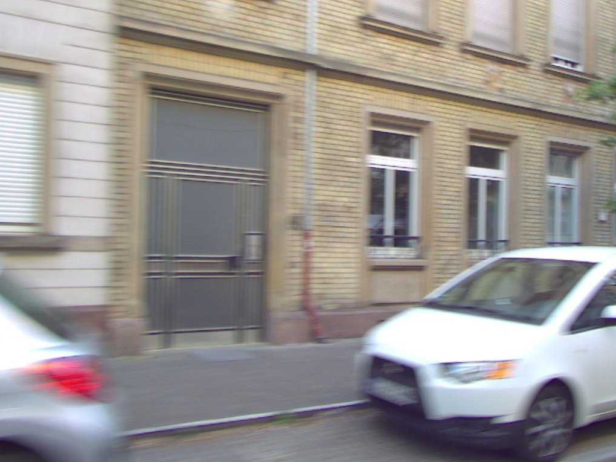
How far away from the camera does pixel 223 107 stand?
8.44 meters

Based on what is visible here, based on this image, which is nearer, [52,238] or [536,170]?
[52,238]

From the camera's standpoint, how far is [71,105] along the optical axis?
7274 millimetres

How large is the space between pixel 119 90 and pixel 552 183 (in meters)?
8.39

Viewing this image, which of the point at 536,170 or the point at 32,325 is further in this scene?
the point at 536,170

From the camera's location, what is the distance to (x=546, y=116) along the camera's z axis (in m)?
11.3

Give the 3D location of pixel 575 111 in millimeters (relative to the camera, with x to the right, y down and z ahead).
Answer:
(5295, -2263, 11556)

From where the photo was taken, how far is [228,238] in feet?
27.8

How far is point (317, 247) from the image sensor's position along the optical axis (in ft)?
29.2

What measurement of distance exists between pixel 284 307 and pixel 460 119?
4.50m

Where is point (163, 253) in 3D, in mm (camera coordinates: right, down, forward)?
(-1905, 289, 7961)

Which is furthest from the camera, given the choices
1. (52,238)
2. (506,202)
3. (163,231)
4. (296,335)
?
(506,202)

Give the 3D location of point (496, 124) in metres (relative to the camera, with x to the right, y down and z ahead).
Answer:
(3.42, -1.85, 10.64)

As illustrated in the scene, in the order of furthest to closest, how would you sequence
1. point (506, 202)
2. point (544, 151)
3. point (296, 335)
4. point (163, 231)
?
point (544, 151) → point (506, 202) → point (296, 335) → point (163, 231)

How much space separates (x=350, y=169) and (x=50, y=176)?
4215 millimetres

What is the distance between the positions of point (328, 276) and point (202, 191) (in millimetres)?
2249

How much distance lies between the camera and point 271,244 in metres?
8.55

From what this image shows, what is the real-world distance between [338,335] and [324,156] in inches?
103

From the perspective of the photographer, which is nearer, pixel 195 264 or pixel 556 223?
pixel 195 264

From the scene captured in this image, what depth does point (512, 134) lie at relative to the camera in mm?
10862

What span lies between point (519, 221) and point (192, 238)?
614cm

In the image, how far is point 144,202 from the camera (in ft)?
26.0

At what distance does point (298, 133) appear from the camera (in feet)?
28.5
